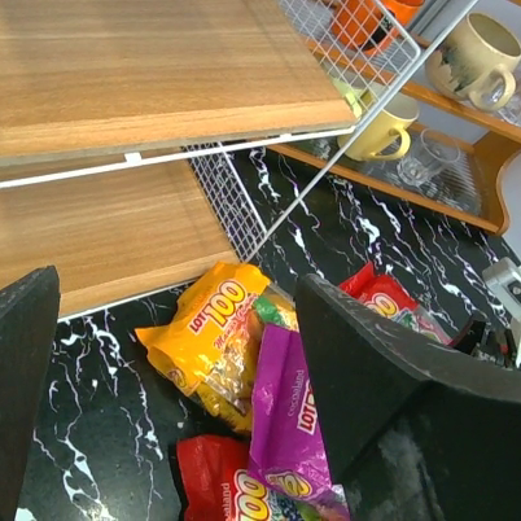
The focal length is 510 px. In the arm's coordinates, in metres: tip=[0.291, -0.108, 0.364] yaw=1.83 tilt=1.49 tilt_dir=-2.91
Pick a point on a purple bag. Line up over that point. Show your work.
Purple bag: at (289, 462)
Going straight down, the gripper lands at: (46, 469)
Error right in the picture ≈ 0.167 m
Error up in the picture ≈ -0.001 m
Picture right, in the arm's axes = (cos(yaw), sin(yaw)) = (cos(1.83), sin(1.83)) = (-0.256, 0.967)
Picture up, in the arm's axes = (-sin(yaw), cos(yaw)) = (-0.967, -0.256)
Move = error right × picture right + error up × picture up = 0.167 × (-0.256, 0.967) + (-0.001) × (-0.967, -0.256) = (-0.042, 0.162) m
Goal = tip + move = (0.291, -0.108) + (-0.042, 0.162) = (0.249, 0.054) m
Distance to move = √((-0.042)² + 0.162²) = 0.167 m
Lined up already (within 0.02 m)? 0.167 ≥ 0.02, so no
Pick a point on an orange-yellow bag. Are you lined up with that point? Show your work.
Orange-yellow bag: at (205, 351)
Going straight down, the gripper lands at: (46, 469)
Error right in the picture ≈ 0.120 m
Error up in the picture ≈ 0.097 m
Picture right, in the arm's axes = (cos(yaw), sin(yaw)) = (cos(1.83), sin(1.83)) = (-0.256, 0.967)
Picture up, in the arm's axes = (-sin(yaw), cos(yaw)) = (-0.967, -0.256)
Move = error right × picture right + error up × picture up = 0.120 × (-0.256, 0.967) + 0.097 × (-0.967, -0.256) = (-0.125, 0.091) m
Goal = tip + move = (0.291, -0.108) + (-0.125, 0.091) = (0.166, -0.017) m
Distance to move = √((-0.125)² + 0.091²) = 0.155 m
Lined up (within 0.02 m)? 0.155 ≥ 0.02, so no
